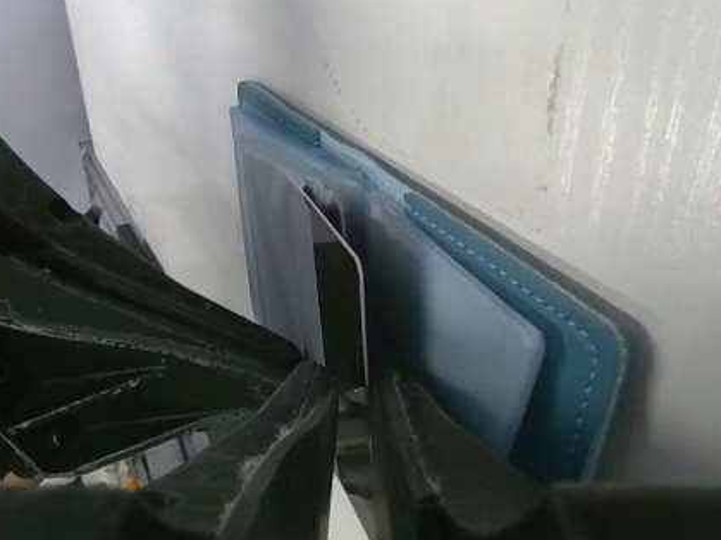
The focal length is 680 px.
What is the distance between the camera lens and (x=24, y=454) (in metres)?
0.190

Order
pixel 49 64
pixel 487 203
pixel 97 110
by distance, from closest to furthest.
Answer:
pixel 487 203, pixel 97 110, pixel 49 64

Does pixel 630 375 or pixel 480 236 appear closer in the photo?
pixel 630 375

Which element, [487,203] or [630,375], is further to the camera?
[487,203]

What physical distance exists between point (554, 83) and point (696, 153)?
0.026 meters

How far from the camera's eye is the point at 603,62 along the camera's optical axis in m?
0.091

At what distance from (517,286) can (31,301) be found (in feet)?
0.382

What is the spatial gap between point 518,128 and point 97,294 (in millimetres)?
118

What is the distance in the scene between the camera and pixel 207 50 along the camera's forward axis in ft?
0.812

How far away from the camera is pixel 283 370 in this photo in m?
0.186

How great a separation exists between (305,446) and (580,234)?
0.168 ft

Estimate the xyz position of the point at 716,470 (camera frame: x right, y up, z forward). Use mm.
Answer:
(47, -27, 88)

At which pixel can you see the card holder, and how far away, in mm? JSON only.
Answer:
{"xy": [584, 367], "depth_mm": 103}

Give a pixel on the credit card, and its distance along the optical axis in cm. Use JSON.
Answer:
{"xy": [339, 289], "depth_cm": 15.5}

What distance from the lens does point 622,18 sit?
8.7 centimetres

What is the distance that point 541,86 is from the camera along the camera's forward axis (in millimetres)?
103

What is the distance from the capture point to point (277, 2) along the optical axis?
18.3cm

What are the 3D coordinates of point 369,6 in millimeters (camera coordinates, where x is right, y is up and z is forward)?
(2, 55, 142)

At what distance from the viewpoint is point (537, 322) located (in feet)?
0.363
